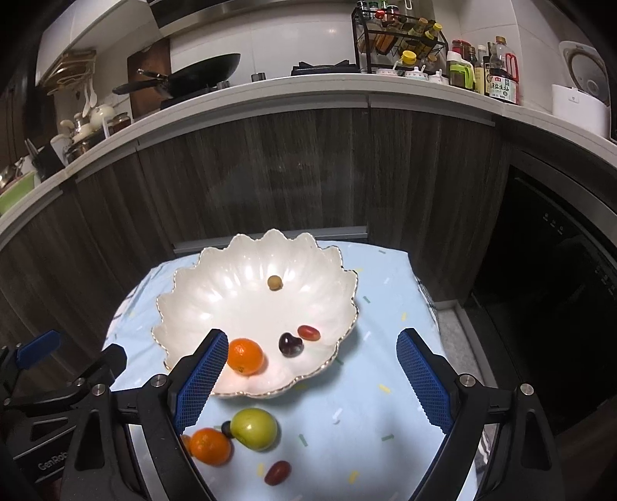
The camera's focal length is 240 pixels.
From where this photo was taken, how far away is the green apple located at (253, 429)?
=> Its depth is about 18.6 cm.
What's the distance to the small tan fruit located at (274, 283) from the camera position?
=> I'd say 38.1 cm.
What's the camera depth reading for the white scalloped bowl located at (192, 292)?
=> The camera is 34.9 cm from the white scalloped bowl located at (192, 292).
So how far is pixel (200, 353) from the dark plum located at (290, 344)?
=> Best guess: 20.5 cm.
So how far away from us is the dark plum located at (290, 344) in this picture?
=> 28.0 cm.
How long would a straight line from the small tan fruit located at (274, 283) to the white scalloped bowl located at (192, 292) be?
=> approx 13.8 cm
